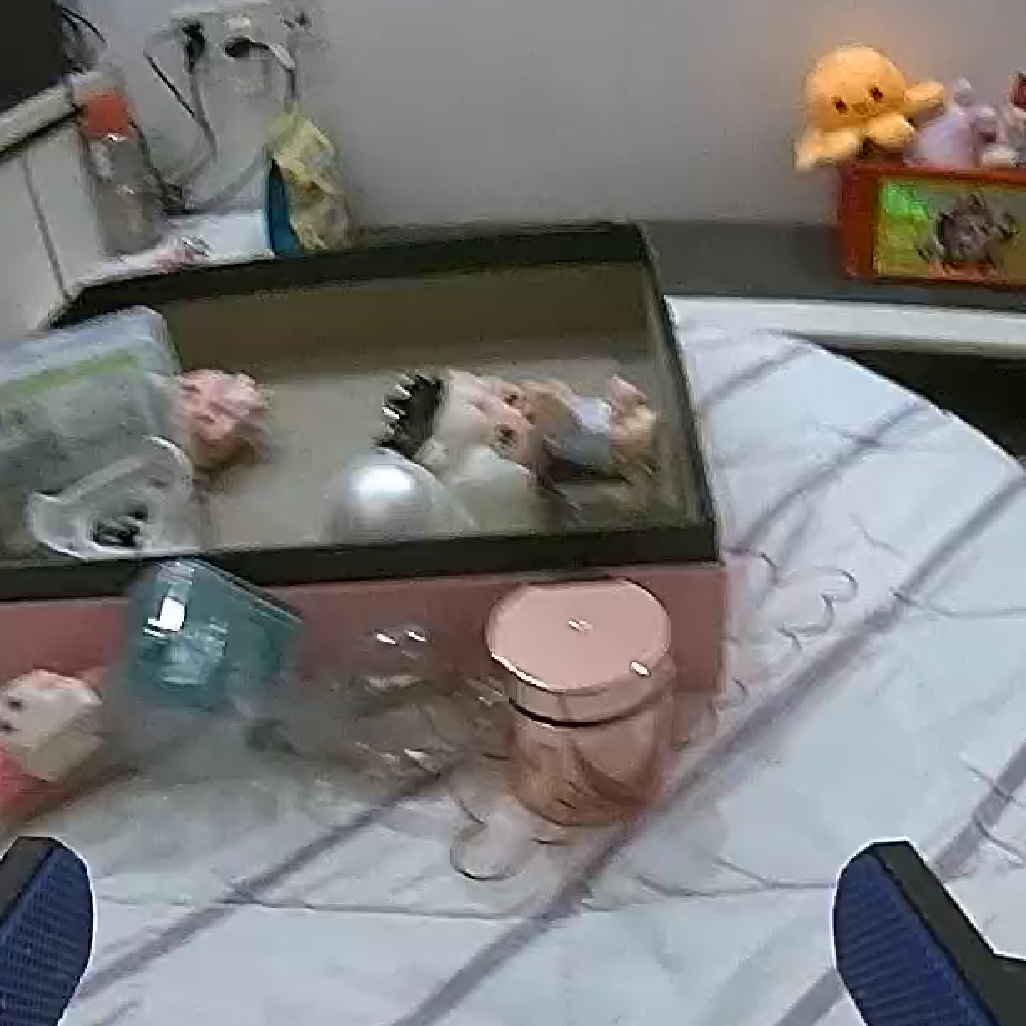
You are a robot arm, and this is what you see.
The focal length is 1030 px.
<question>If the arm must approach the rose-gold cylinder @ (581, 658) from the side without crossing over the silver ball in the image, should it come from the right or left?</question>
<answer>right</answer>
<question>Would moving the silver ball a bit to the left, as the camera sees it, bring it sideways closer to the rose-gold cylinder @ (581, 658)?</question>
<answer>no</answer>
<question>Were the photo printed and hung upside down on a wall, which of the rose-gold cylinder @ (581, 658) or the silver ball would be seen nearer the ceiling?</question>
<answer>the rose-gold cylinder</answer>
